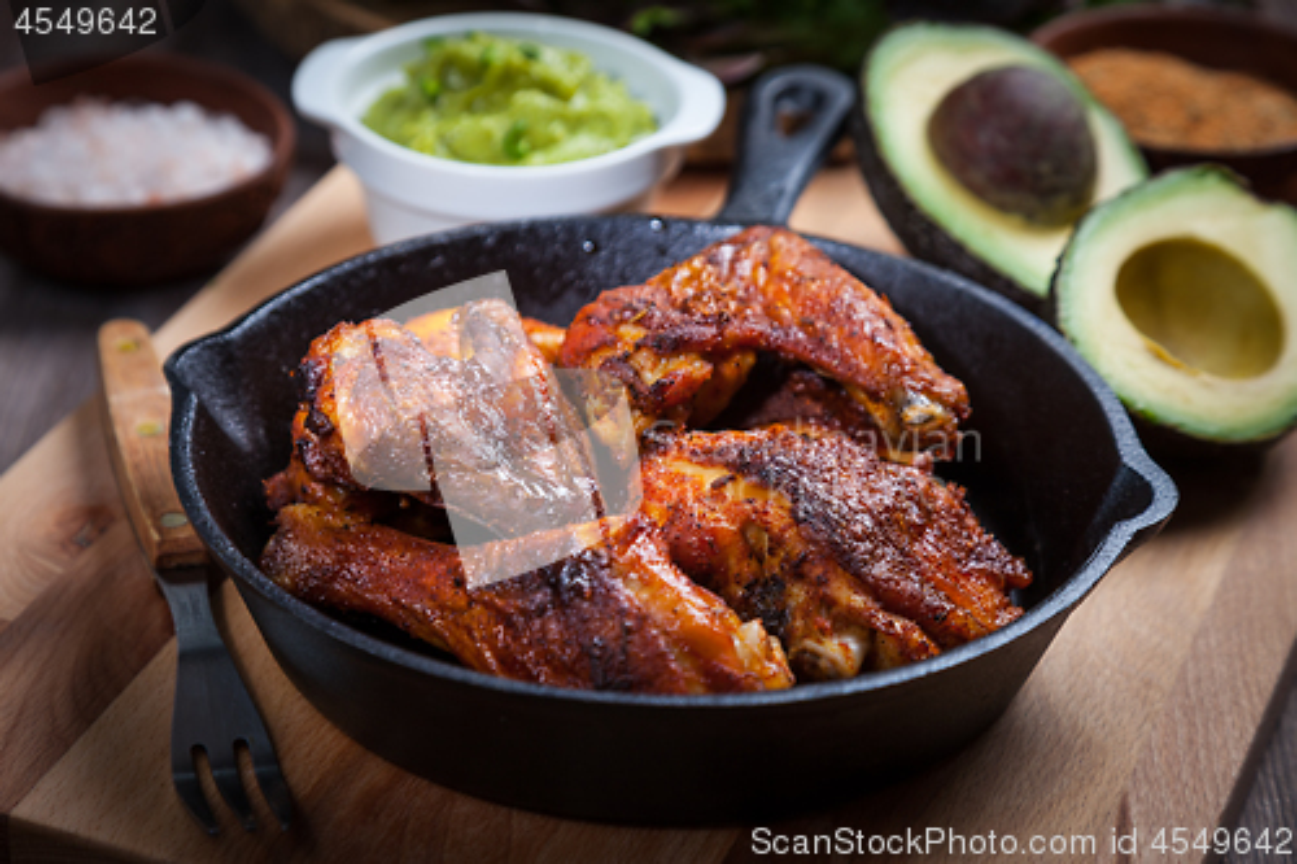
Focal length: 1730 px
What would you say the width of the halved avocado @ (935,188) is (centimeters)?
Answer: 6.7cm
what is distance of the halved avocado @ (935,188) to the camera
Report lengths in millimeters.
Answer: 485mm
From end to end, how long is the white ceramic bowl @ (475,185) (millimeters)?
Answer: 117mm
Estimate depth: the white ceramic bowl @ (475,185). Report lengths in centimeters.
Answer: 48.0cm
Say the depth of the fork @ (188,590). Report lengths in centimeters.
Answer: 38.5cm
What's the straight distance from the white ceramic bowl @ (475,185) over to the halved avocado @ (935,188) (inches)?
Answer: 5.1in
